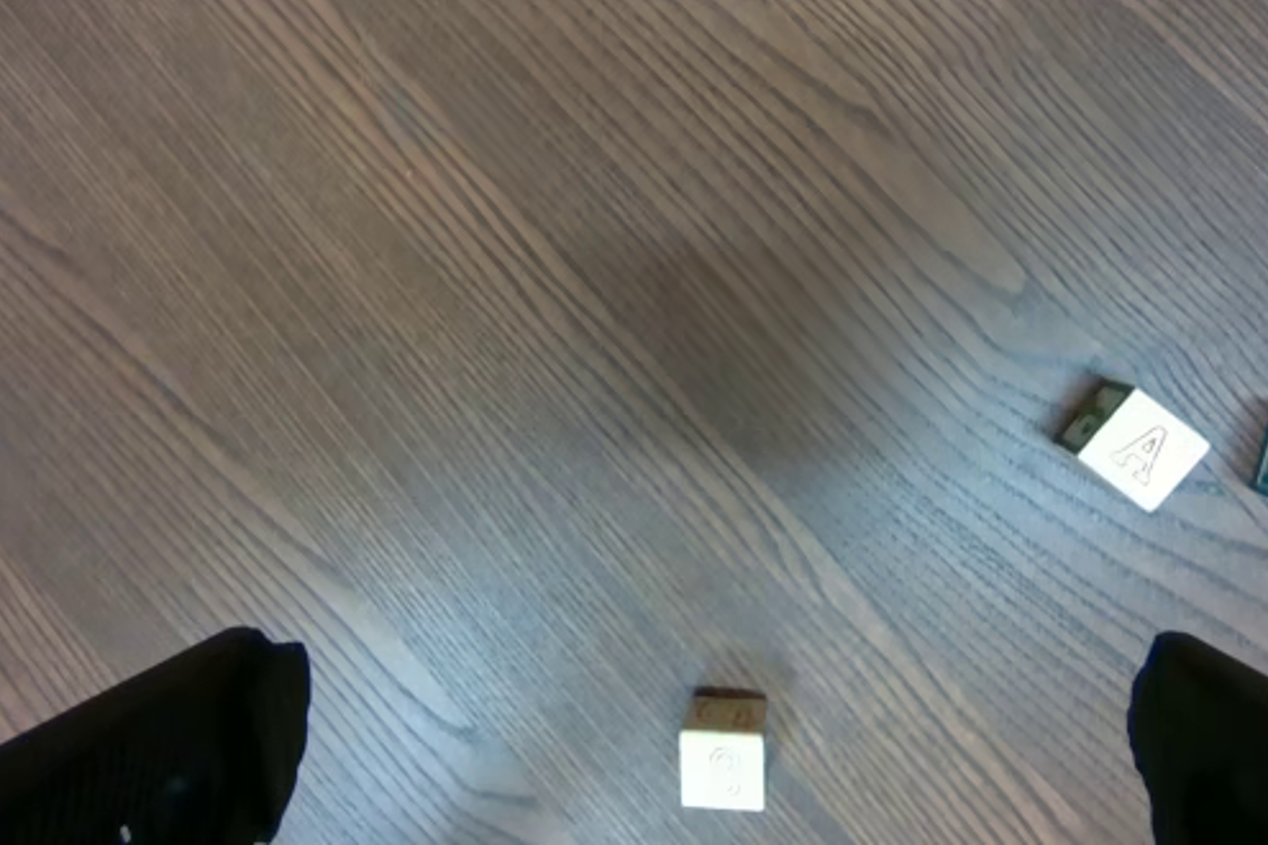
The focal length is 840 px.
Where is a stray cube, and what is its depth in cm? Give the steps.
Position in the image: (1125, 436)
Edge pixels: (1106, 480), (1159, 409)
Size in pixels = sqrt((1159 - 1106)**2 + (480 - 409)**2) = 89 px
Actual size ~ 2.9 cm
Distance from the camera = focal length * actual size / size in pixels = 840 * 2.9 / 89 = 27.4 cm
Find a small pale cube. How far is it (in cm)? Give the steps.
Position in the image: (721, 741)
Edge pixels: (680, 754), (764, 754)
Size in pixels = 764 - 680 = 84 px
Actual size ~ 3.1 cm
Distance from the camera = focal length * actual size / size in pixels = 840 * 3.1 / 84 = 31.0 cm
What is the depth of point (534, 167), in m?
0.326
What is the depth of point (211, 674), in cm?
8.1
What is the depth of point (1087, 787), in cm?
31.3
